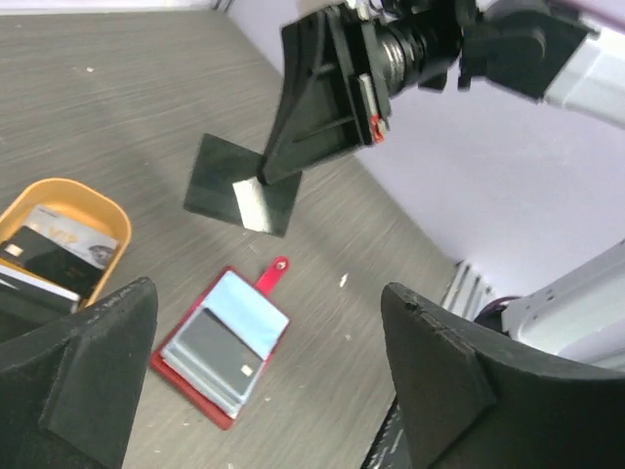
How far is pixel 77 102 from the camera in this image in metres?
0.500

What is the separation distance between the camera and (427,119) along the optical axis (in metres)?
0.773

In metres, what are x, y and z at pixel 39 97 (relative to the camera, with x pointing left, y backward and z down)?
(0.323, -0.469, -0.163)

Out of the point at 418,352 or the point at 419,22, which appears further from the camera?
the point at 419,22

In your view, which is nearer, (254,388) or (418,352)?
(418,352)

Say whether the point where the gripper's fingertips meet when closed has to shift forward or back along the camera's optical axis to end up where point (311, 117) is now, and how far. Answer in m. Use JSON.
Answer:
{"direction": "forward", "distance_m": 0.157}

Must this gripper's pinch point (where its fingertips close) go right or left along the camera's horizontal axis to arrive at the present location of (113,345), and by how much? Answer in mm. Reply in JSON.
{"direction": "left", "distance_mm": 36}

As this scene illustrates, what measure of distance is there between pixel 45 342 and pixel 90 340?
0.010m

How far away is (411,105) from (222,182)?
0.580 metres

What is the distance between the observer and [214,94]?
2.221 feet

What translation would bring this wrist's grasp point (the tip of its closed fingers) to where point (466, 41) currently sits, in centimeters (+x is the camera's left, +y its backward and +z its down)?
(-13.1, -17.8, -16.3)

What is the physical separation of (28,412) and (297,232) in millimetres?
551

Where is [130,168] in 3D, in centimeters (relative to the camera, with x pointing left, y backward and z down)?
(22.2, -49.7, -8.1)

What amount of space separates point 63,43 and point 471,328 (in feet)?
2.095

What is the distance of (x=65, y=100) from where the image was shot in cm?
49.0

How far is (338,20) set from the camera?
0.288m

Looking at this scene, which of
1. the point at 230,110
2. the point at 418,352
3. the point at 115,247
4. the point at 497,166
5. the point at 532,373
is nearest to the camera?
the point at 532,373

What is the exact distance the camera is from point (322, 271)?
1.990 feet

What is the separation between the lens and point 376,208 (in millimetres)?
786

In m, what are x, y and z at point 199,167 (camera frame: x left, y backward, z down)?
(0.075, -0.273, -0.044)

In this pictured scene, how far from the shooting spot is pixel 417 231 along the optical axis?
0.833m

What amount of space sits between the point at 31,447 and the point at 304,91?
0.268 metres

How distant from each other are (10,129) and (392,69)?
0.398 meters

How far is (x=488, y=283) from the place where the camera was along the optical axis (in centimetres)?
86.5

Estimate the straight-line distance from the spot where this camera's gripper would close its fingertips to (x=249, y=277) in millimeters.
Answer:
377

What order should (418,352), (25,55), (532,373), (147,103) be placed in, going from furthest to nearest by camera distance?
(147,103) → (25,55) → (418,352) → (532,373)

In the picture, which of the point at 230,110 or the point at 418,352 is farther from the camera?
the point at 230,110
